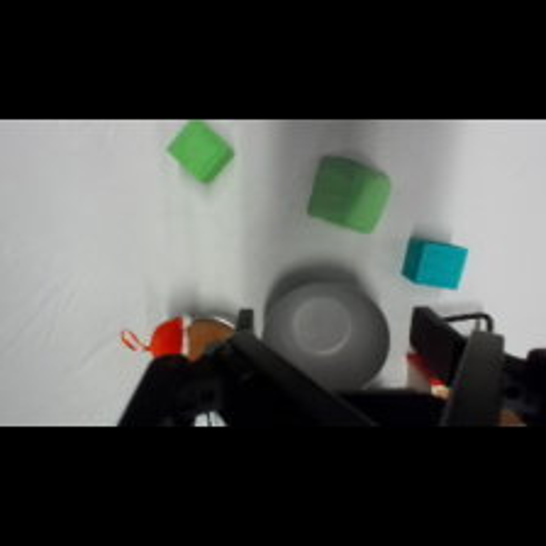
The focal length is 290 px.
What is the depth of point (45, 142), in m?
0.414
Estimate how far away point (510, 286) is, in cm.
43.2
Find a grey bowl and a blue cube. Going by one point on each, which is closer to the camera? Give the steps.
Grey bowl: pixel (327, 332), depth ≈ 45.2 cm
Blue cube: pixel (435, 262), depth ≈ 38.0 cm
Comparison: 38.0 < 45.2
Closer: blue cube
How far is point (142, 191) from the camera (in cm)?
42.3
